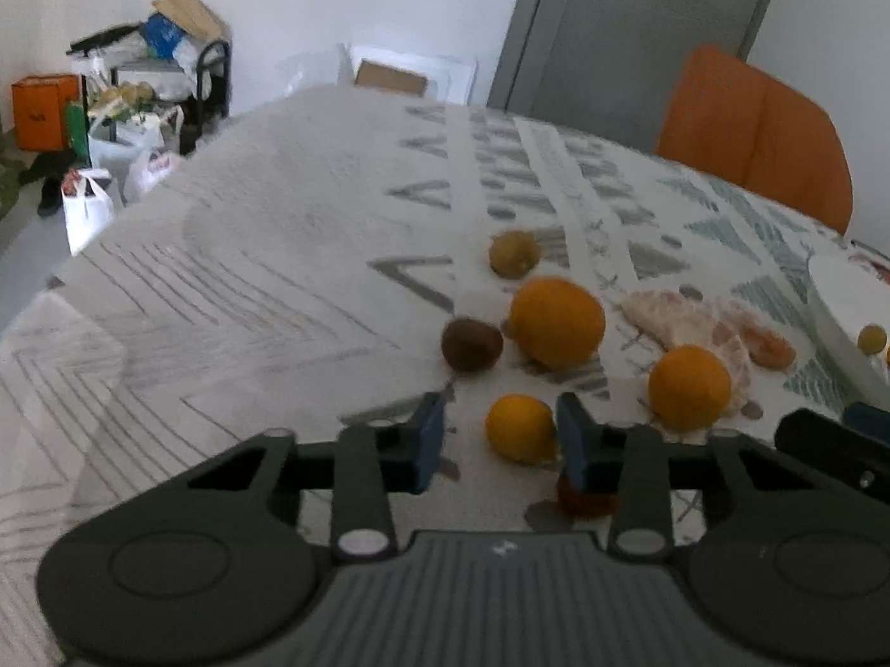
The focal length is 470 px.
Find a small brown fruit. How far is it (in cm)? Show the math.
Pixel: (470, 344)
Edge pixels: (441, 345), (503, 345)
Size in pixels = 503 - 441 = 62 px
Actual size ≈ 2.5 cm
Distance from the camera = focal length * actual size / size in pixels = 470 * 2.5 / 62 = 19.0 cm
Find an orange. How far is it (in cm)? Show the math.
Pixel: (556, 321)
Edge pixels: (515, 295), (597, 349)
Size in pixels = sqrt((597 - 515)^2 + (349 - 295)^2) = 98 px
Actual size ≈ 4.3 cm
Distance from the camera = focal length * actual size / size in pixels = 470 * 4.3 / 98 = 20.6 cm
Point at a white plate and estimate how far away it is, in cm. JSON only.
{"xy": [849, 298], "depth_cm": 33.9}
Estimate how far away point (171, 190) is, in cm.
23.2
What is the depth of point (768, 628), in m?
0.038
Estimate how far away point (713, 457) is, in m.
0.087
